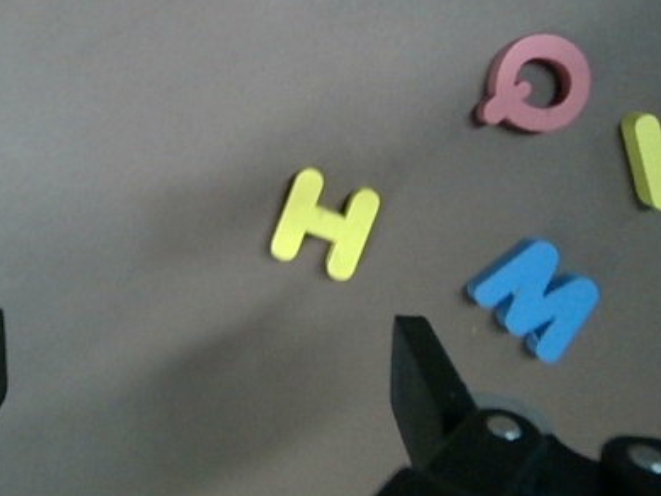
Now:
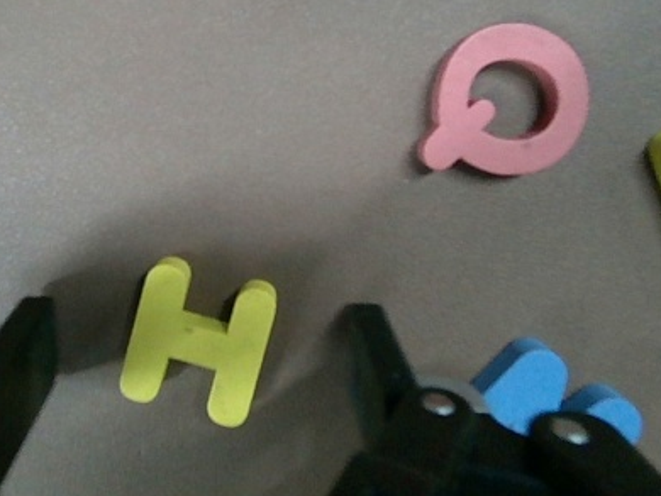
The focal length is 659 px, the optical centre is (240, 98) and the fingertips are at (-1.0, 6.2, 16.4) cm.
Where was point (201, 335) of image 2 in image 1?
[328, 219]
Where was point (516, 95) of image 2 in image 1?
[543, 81]
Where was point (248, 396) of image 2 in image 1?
[355, 260]
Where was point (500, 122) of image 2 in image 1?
[533, 97]
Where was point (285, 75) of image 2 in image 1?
[393, 54]
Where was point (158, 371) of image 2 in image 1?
[297, 240]
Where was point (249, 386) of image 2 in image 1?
[357, 254]
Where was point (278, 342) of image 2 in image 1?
[375, 228]
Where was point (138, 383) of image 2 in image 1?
[283, 246]
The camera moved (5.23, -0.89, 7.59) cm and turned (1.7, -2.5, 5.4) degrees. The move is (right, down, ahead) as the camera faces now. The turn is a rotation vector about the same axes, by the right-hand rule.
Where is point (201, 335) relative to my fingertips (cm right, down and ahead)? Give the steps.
Same point in image 1: (328, 219)
Lens distortion: small
Corrected for the turn = (328, 219) rotated by (-1.7, 2.5, -5.4) degrees = (370, 230)
Shift in x = 370 − 201 = 169 px
Pixels from centre = 370 − 240 = 130 px
Depth = (focal length × move right − pixels from centre × move ahead) ÷ shift = (659 × 5.23 − 130 × 7.59) ÷ 169 = (3446.57 − 986.7) ÷ 169 = 2459.87 ÷ 169 = 14.6 cm
Right of the camera = (x − centre x) × depth ÷ focal length = (201 − 240) × 14.6 ÷ 659 = -0.9 cm
Down from the camera = (y − centre y) × depth ÷ focal length = (335 − 98) × 14.6 ÷ 659 = 5.3 cm
Offset = (right, down, depth) − fingertips = (-0.9, 5.3, 14.6) − (-1.0, 6.2, 16.4) = (0.1, -0.9, -1.8) cm
Is that point where the fingertips would close? maybe
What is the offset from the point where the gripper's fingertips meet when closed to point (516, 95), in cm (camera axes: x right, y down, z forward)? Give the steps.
Same point in image 1: (543, 81)
Lens distortion: small
Corrected for the turn = (543, 81) rotated by (-1.7, 2.5, -5.4) degrees = (576, 70)
Shift in x = 576 − 516 = 60 px
Pixels from centre = 576 − 240 = 336 px
Depth = (focal length × move right − pixels from centre × move ahead) ÷ shift = (659 × 5.23 − 336 × 7.59) ÷ 60 = (3446.57 − 2550.24) ÷ 60 = 896.33 ÷ 60 = 14.9 cm
Right of the camera = (x − centre x) × depth ÷ focal length = (516 − 240) × 14.9 ÷ 659 = 6.2 cm
Down from the camera = (y − centre y) × depth ÷ focal length = (95 − 98) × 14.9 ÷ 659 = -0.1 cm
Offset = (right, down, depth) − fingertips = (6.2, -0.1, 14.9) − (-1.0, 6.2, 16.4) = (7.2, -6.3, -1.5) cm
Is that point where the fingertips would close? no
